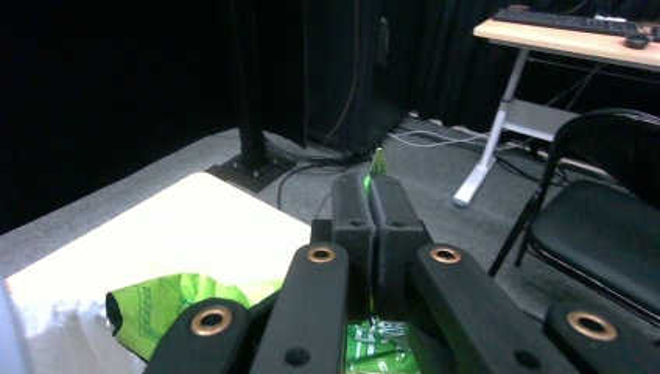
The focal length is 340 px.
### Find the black chair. Give the pixel, then the depth in cm.
[607, 226], 80.6 centimetres

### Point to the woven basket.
not in frame

### As seen in the photo, which lies farther from the camera: point [366, 50] or point [186, 356]?
point [366, 50]

